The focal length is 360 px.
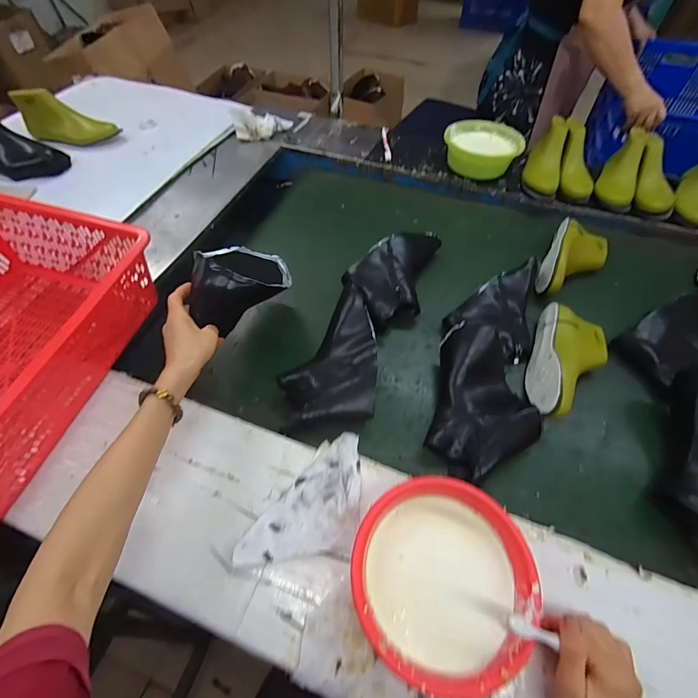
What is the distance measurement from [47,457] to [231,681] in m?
0.85

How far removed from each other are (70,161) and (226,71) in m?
1.75

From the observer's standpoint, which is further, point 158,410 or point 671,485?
point 671,485

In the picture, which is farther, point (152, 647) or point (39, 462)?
point (152, 647)

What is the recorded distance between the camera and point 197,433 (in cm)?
53.2

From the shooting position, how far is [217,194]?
0.88 m

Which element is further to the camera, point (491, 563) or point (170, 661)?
point (170, 661)

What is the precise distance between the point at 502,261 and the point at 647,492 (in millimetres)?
530

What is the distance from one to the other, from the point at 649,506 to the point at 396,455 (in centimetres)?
37.1

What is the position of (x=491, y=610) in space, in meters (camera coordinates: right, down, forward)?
(0.153, 0.281, 0.384)

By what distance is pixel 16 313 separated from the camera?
2.077 ft

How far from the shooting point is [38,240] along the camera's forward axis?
0.63m

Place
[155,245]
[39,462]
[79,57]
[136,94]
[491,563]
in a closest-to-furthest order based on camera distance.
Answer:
[491,563], [39,462], [155,245], [136,94], [79,57]

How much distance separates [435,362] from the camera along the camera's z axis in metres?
0.64

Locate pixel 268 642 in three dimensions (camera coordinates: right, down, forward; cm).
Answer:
(-9.1, 33.3, 40.4)

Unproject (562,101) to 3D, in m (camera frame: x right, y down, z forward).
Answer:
(0.708, -0.820, 1.184)

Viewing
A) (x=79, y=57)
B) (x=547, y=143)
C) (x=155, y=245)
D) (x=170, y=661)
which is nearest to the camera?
(x=155, y=245)

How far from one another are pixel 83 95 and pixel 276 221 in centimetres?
77.3

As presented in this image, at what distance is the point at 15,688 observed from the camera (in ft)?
0.69

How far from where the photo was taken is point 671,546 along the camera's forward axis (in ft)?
1.52

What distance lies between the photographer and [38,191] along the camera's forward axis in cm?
83.7

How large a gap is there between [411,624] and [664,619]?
30.1 centimetres

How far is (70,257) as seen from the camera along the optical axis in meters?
0.65
